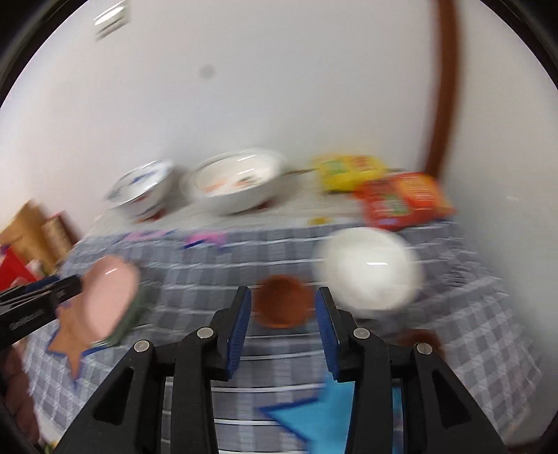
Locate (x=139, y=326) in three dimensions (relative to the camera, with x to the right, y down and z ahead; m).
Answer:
(-0.194, 0.119, 0.224)

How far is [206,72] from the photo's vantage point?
34.3cm

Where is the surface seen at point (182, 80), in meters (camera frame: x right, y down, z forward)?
(-0.225, -0.350, 0.345)

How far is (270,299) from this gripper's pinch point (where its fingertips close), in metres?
0.135

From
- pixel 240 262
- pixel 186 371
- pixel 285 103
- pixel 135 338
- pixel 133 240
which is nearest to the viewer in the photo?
pixel 186 371

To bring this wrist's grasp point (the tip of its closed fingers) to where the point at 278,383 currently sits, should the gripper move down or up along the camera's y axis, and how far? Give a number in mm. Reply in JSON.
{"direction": "down", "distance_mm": 118}

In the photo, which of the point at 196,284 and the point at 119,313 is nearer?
the point at 119,313

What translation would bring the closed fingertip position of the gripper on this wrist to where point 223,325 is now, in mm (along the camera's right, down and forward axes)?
(-26, -1, -48)

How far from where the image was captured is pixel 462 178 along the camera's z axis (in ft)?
1.323

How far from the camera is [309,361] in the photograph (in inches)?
8.15

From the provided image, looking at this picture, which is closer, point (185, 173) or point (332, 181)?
point (332, 181)

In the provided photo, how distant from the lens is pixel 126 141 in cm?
40.7

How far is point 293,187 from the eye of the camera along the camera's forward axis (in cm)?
46.3

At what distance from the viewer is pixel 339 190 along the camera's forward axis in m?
0.422

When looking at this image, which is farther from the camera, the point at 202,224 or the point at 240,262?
the point at 202,224

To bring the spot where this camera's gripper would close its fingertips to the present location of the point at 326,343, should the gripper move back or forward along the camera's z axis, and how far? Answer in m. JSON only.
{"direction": "back", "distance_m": 0.046}

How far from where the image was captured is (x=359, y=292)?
266mm

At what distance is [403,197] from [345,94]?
281mm

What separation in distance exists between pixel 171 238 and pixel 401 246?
36.0cm

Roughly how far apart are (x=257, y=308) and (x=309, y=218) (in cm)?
19.2

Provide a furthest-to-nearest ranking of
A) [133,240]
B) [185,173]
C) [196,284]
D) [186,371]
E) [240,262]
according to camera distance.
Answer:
[185,173] > [133,240] > [240,262] > [196,284] > [186,371]

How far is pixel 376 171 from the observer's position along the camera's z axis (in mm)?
427

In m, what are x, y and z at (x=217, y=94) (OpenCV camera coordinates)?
(-0.147, -0.317, 0.383)

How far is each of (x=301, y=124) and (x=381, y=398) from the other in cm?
51.3

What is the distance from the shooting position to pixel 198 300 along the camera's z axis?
0.889ft

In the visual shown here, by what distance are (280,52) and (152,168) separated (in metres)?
0.408
